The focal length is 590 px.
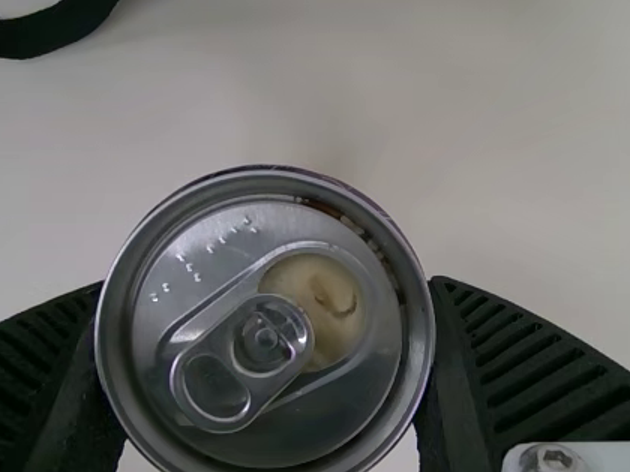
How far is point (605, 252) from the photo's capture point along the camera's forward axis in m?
0.32

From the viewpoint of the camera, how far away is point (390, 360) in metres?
0.09

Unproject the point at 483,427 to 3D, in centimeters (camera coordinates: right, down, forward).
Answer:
(2.2, 2.5, 7.6)

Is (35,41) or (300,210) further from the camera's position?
(35,41)

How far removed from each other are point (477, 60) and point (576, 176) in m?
0.08

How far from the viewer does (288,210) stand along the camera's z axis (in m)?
0.10

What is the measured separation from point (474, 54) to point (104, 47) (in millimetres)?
205

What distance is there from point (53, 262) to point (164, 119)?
9.7 cm

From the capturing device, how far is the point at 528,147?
325 millimetres

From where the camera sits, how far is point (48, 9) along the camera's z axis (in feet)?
1.07

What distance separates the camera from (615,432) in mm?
72

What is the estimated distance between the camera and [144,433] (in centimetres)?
9.2

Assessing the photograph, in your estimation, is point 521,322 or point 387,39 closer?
point 521,322

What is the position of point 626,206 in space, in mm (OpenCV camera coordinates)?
(171, -16, 322)

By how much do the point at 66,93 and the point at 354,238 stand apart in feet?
0.91

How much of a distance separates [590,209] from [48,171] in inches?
11.59

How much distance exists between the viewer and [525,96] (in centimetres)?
32.9

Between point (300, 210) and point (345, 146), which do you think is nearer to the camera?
point (300, 210)

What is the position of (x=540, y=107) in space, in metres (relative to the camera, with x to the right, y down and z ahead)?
(0.126, -0.072, 0.328)

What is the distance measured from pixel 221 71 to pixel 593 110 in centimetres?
20.8

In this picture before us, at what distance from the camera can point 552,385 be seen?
0.08m
